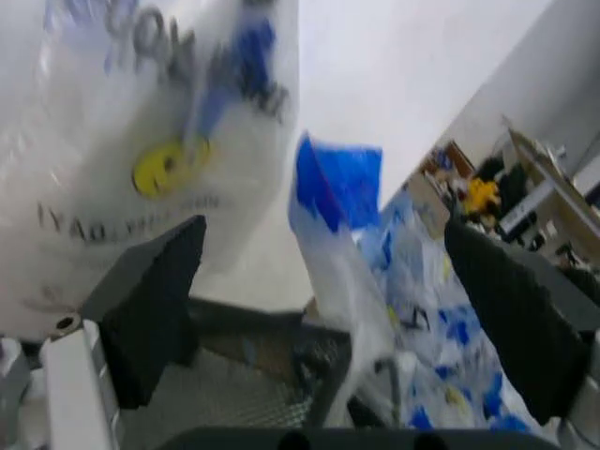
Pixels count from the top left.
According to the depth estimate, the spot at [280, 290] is 70.8 centimeters from the camera.
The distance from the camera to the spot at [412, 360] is 83.6 centimeters.
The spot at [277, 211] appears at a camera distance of 52.3 centimeters.
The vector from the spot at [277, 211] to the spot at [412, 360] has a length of 55.5 centimeters.
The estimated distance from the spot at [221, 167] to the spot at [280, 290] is 37.0 centimeters.
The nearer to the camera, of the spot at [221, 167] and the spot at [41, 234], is the spot at [41, 234].
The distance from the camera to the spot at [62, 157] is 23.8 centimeters.
